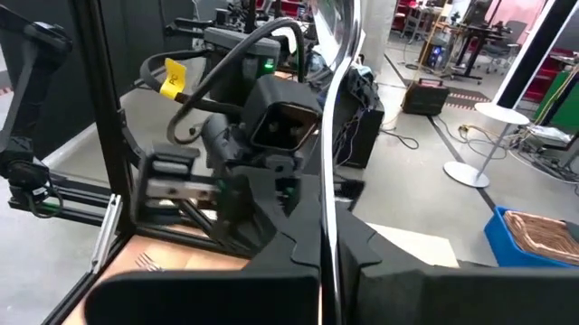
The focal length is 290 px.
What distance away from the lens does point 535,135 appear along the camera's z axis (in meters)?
3.562

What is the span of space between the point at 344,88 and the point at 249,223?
12.88 inches

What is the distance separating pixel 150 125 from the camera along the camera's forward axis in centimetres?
293.7

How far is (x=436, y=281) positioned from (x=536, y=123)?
5086 millimetres

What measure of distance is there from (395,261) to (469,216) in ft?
9.028

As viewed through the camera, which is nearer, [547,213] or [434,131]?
[547,213]

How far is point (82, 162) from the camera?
2148 mm

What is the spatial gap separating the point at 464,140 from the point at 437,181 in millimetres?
1229

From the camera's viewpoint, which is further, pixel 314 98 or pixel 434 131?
pixel 434 131

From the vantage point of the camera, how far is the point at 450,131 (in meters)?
3.789

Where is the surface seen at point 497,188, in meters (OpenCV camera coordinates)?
(1.994, 0.254, 2.782)

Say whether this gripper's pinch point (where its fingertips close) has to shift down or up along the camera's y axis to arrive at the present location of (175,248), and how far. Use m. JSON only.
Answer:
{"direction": "down", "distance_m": 0.169}

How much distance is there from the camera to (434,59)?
16.920 feet

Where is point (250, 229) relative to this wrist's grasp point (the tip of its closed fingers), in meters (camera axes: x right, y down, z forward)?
(-0.036, 0.027, 0.088)

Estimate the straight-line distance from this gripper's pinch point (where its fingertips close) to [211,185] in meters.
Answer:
0.116

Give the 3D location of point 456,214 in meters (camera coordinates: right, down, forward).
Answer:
(1.360, 0.427, 2.363)

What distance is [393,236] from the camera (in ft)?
2.476

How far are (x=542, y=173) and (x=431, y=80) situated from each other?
1.721m

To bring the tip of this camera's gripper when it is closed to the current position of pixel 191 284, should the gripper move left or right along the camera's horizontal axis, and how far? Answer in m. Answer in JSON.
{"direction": "left", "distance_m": 0.022}

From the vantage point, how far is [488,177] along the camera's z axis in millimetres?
2924

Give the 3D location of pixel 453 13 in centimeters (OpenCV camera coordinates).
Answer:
(277.9, -248.6, 489.3)

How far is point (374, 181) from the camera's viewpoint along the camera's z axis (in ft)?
8.547

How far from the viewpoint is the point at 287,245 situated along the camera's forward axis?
0.223 ft

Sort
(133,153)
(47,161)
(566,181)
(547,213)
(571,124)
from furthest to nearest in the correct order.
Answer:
(571,124) → (566,181) → (547,213) → (47,161) → (133,153)

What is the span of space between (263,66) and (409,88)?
13.496 ft

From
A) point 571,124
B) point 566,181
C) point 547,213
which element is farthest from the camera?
point 571,124

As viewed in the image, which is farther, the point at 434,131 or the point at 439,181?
the point at 434,131
